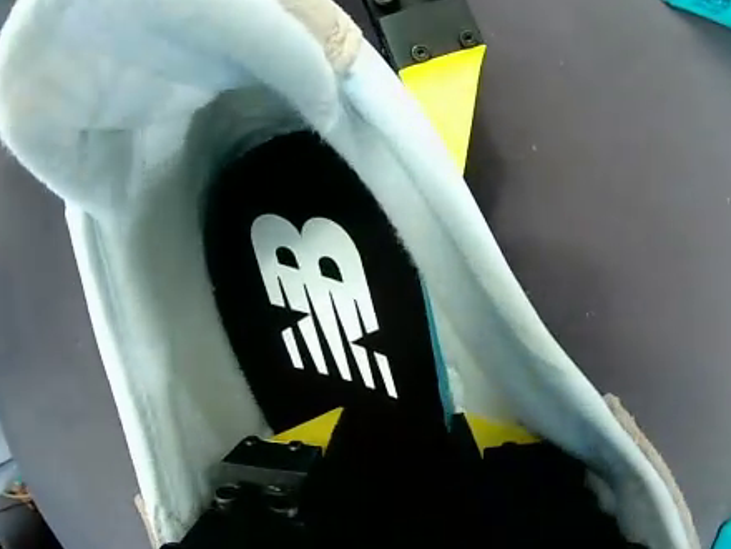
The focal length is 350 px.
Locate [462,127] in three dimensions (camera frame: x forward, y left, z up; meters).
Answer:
(0.071, -0.021, 0.033)

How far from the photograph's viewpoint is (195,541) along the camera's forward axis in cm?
4.7

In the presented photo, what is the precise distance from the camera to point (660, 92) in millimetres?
117

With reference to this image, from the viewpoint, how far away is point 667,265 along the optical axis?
4.74 inches

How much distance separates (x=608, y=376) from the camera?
0.125m

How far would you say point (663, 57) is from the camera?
0.377 feet

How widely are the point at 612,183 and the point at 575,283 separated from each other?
50mm

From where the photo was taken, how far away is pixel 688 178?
0.384 ft

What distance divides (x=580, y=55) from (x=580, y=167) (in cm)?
6.2

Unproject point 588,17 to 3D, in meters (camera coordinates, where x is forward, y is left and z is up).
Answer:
(0.120, -0.113, 0.140)

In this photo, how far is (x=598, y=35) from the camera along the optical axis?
0.120 meters

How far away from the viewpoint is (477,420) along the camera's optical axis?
0.082 meters

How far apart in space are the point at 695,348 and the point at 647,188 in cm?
9.0

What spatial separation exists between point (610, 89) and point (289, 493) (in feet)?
0.652

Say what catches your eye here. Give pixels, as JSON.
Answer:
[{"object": "single black insole", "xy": [316, 291]}]
